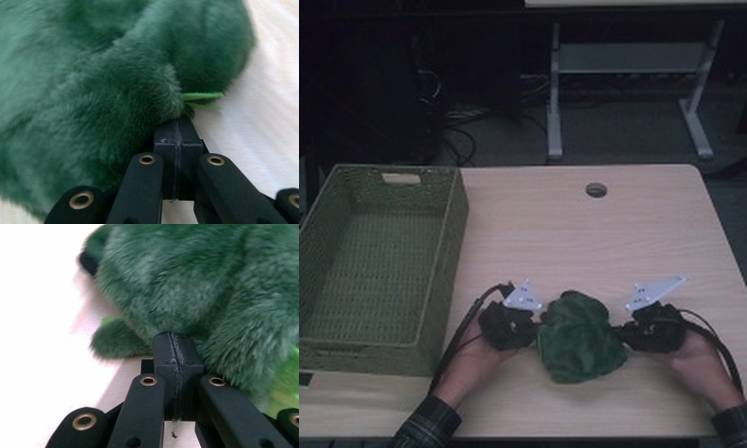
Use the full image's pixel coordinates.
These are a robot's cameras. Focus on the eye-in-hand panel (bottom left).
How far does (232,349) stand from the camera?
2.74 inches

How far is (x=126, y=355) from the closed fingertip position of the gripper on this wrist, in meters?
0.027

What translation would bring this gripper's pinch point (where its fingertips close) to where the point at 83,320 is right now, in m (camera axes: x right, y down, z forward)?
(-0.055, -0.018, 0.021)

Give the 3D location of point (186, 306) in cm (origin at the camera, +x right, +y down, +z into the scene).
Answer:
(1.9, -1.5, 10.1)

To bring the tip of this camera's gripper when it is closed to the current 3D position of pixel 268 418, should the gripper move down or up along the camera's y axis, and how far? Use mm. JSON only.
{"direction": "down", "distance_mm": 18}

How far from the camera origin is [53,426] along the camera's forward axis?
10.6cm

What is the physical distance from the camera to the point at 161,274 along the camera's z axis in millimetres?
102

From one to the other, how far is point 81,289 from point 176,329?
8.6 cm

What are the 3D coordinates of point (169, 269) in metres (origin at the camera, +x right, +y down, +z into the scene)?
(0.010, -0.033, 0.100)

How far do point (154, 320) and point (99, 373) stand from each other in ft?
0.168

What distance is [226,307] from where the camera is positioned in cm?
7.9

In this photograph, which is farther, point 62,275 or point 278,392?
point 62,275

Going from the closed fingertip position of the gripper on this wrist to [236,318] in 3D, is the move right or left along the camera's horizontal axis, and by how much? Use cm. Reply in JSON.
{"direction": "right", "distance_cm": 1.9}

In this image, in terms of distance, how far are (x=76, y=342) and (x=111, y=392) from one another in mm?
39

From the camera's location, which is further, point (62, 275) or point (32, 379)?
point (62, 275)

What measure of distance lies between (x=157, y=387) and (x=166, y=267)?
2.43 inches

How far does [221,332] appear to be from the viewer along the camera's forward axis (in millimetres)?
75

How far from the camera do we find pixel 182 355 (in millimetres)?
82

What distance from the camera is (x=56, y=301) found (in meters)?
0.140

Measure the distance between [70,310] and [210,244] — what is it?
96 millimetres

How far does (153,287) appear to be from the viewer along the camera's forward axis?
0.345ft

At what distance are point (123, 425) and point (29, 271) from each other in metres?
0.146

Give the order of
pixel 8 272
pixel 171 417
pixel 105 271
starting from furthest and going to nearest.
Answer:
pixel 8 272 → pixel 105 271 → pixel 171 417

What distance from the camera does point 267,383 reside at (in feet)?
0.226

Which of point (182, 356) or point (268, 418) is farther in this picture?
point (182, 356)

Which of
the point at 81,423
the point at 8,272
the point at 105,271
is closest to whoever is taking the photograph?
the point at 81,423

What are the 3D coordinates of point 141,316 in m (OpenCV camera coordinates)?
(-0.004, -0.009, 0.093)
